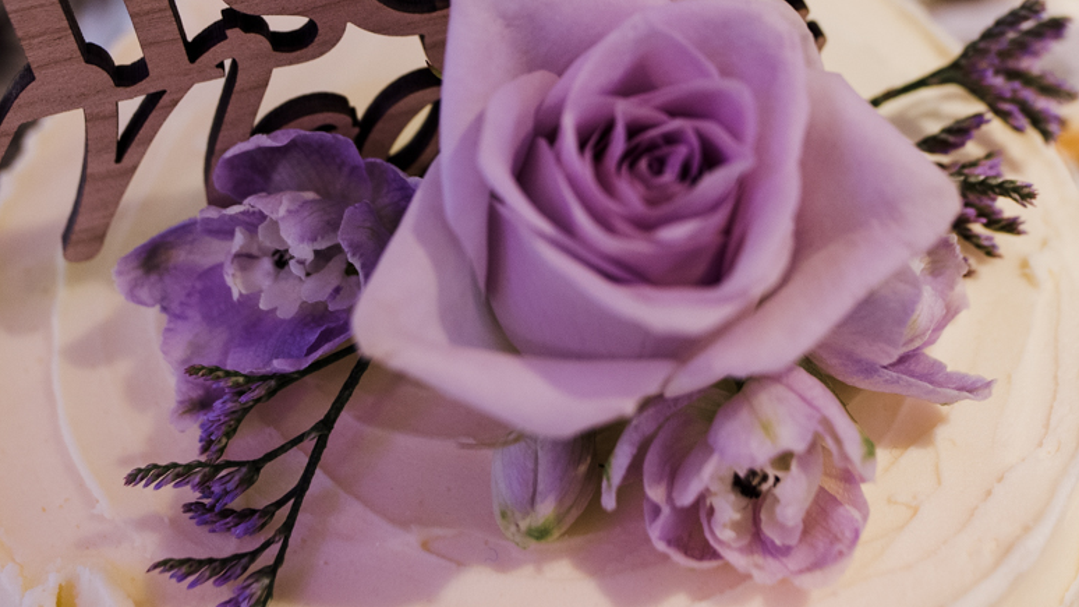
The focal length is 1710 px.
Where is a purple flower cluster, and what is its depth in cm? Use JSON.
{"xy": [601, 267], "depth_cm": 16.6}
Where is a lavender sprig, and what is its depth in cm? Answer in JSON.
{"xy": [243, 519], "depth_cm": 19.5}
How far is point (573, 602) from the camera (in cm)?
19.7
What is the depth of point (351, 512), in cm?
20.4
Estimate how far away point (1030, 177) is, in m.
0.24
